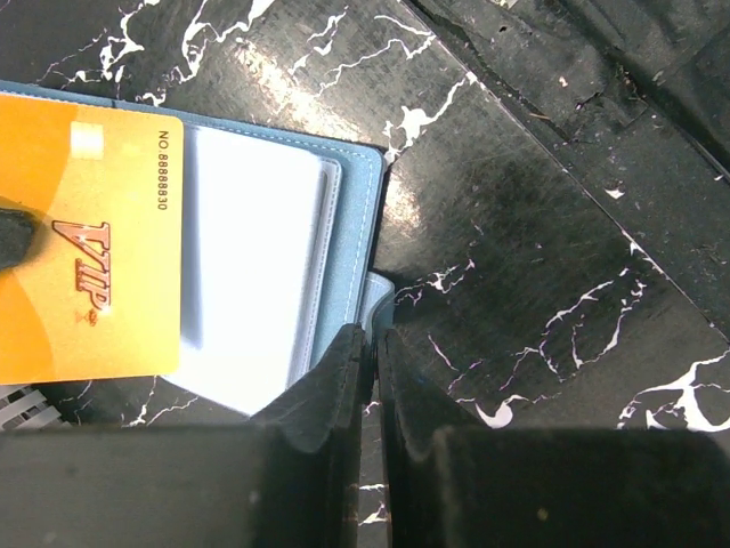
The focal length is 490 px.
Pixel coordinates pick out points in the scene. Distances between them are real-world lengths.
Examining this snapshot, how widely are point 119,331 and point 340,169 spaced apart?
0.089 m

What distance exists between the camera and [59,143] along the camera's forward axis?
0.146m

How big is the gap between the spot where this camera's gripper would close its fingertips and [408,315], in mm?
32

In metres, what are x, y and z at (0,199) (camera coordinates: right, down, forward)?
(-0.105, -0.022, 0.143)

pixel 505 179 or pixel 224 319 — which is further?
pixel 224 319

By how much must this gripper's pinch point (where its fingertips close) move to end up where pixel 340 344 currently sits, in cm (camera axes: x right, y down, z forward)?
(-0.8, -0.1, -2.3)

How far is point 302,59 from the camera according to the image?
0.537 feet

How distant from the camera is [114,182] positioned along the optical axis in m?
0.153

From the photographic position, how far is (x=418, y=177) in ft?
0.540

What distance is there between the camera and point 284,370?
176 millimetres

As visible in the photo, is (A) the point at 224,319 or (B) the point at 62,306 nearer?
(B) the point at 62,306

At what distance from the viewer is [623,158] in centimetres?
16.2

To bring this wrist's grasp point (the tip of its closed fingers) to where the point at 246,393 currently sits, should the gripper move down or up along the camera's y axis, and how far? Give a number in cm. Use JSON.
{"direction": "down", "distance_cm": 2.5}

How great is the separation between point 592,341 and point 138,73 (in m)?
0.185

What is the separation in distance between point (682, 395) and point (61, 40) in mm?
254

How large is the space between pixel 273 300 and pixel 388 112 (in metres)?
0.075

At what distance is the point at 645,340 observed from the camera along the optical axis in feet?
0.525

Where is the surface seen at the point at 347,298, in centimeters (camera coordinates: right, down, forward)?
(-0.6, 0.8, 17.1)

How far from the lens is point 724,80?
140 mm

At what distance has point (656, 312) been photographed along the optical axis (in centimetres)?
15.7

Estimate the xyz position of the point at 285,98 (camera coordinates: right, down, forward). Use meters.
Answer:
(-0.027, -0.059, 0.168)

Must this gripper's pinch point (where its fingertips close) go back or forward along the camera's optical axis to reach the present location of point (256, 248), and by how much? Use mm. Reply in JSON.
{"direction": "forward", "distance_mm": 21}

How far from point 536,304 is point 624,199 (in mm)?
47

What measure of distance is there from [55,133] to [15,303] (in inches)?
2.05
